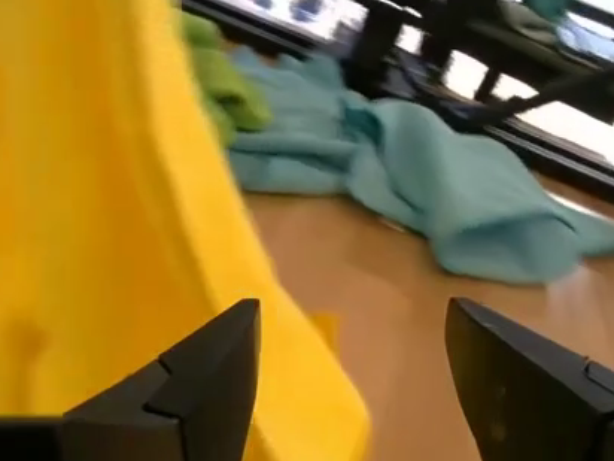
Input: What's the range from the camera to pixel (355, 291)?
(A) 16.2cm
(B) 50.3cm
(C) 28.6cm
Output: C
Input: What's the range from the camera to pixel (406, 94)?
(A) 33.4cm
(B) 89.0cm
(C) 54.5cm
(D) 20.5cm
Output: C
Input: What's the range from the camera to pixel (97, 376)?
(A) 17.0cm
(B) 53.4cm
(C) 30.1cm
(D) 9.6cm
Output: A
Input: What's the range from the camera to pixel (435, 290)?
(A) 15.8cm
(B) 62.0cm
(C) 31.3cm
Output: C
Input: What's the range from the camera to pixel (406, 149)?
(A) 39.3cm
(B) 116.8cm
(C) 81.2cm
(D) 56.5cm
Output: A
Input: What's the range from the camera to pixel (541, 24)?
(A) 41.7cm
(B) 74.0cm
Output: B
